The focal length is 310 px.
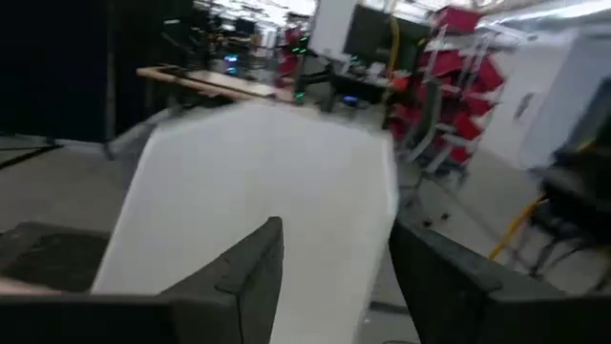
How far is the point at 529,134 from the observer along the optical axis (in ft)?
14.010

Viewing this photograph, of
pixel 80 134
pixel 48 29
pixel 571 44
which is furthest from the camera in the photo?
pixel 571 44

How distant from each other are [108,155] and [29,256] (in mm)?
2129

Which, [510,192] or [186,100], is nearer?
[186,100]

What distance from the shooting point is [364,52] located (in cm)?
239.1

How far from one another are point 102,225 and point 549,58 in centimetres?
515.0

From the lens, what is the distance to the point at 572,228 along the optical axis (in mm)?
485

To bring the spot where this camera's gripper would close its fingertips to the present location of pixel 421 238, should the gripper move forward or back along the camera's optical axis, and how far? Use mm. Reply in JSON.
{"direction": "back", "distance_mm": 26}

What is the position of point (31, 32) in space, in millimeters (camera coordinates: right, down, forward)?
(-1821, -932, 2027)

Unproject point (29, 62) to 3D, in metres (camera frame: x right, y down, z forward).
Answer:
(-1.895, -0.758, 2.086)

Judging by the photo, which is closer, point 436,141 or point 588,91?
point 436,141

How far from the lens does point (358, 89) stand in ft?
7.841

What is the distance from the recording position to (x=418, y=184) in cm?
293.7

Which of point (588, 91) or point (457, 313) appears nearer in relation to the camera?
point (457, 313)

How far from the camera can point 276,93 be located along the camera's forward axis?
2362mm

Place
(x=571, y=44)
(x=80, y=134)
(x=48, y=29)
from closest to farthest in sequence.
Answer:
1. (x=48, y=29)
2. (x=80, y=134)
3. (x=571, y=44)

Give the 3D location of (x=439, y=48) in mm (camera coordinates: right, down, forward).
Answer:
(1587, -1516, 3705)

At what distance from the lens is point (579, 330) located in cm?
4.1

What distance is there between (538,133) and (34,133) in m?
5.576

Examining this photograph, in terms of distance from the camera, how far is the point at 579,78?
392.9 cm

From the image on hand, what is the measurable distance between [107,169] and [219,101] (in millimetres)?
941

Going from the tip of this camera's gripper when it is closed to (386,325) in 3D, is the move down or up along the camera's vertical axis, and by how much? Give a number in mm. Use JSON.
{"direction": "down", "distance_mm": 692}

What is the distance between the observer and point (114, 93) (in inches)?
95.52

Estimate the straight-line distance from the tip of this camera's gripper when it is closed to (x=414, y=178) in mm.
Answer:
3255

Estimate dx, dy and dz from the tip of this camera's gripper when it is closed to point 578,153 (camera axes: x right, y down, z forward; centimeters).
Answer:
(40.2, -5.0, 35.9)

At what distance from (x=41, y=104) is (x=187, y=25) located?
125.1 centimetres

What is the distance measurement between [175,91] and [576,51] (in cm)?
474.9
